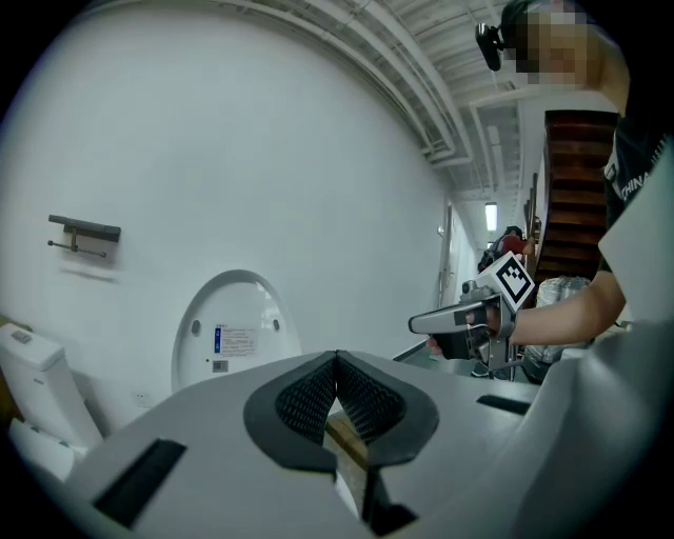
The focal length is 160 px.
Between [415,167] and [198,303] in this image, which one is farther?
[415,167]

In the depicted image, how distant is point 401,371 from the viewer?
7.3 centimetres

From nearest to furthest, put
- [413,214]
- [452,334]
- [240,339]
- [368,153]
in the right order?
[452,334]
[240,339]
[368,153]
[413,214]

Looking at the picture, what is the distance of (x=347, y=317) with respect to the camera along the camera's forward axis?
0.877m

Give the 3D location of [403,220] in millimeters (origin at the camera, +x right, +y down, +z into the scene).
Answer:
(541, -392, 1179)

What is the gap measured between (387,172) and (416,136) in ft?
3.214

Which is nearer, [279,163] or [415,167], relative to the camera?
[279,163]

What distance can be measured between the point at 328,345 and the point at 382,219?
2.789ft

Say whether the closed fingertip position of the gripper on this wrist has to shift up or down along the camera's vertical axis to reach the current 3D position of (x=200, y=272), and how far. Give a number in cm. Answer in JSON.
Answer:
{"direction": "up", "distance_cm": 4.5}

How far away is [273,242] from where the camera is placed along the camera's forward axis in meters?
0.604

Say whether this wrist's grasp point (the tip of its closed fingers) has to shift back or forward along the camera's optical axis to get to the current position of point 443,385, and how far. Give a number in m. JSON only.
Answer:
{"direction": "back", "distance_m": 0.057}

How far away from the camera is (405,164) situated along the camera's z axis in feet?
3.890

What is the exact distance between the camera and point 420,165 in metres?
1.371

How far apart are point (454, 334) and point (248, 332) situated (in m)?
0.563

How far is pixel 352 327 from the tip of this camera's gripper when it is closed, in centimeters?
86.0

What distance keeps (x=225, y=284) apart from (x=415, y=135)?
2136 millimetres

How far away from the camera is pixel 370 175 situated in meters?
0.913

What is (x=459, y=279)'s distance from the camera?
2607mm

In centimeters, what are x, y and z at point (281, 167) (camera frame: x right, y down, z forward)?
(-22.8, -43.1, 58.7)

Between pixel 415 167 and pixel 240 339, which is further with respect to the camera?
pixel 415 167

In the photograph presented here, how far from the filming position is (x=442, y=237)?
184.4cm

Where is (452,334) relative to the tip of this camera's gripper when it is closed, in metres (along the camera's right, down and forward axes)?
(0.169, 0.045, 0.091)

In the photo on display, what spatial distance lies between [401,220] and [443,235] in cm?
115.0

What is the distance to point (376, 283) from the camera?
3.339ft

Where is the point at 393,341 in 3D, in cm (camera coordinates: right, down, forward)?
(48.7, 61.0, 123.9)

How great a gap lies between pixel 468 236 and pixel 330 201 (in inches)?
160.08

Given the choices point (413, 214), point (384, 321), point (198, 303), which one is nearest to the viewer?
point (198, 303)
